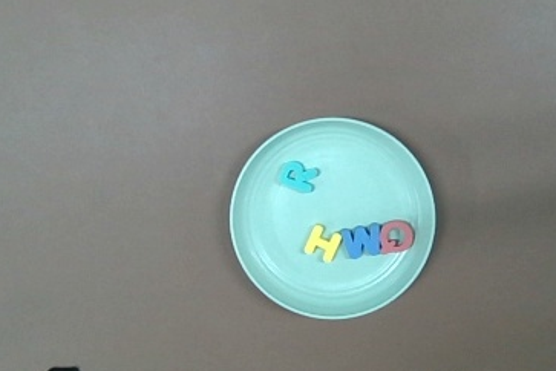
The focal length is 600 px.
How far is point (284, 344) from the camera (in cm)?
62.3
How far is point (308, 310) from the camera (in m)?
0.60
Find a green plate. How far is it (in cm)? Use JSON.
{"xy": [371, 180], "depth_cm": 59.3}
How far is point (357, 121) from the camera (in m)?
0.57
